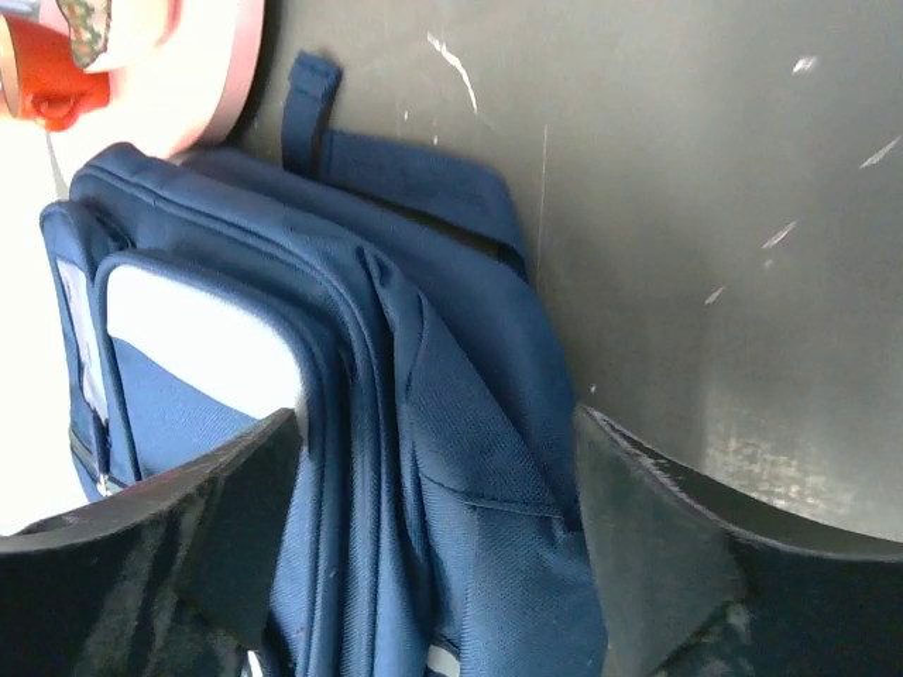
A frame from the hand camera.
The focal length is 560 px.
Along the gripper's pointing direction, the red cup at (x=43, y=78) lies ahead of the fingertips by 280 mm.
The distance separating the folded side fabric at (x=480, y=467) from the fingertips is 19 mm.
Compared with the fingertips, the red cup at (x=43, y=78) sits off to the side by 260 mm left.
